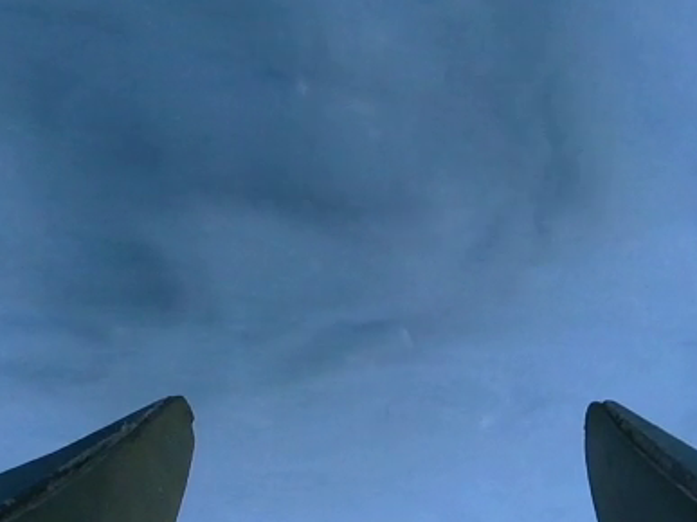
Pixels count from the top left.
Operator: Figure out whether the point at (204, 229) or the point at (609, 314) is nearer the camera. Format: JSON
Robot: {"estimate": "point at (204, 229)"}
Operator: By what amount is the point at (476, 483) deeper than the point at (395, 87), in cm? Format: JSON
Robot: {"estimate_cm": 9.7}
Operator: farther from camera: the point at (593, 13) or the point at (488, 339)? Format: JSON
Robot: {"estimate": "point at (488, 339)"}
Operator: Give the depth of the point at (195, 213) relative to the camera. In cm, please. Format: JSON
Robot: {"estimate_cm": 15.1}
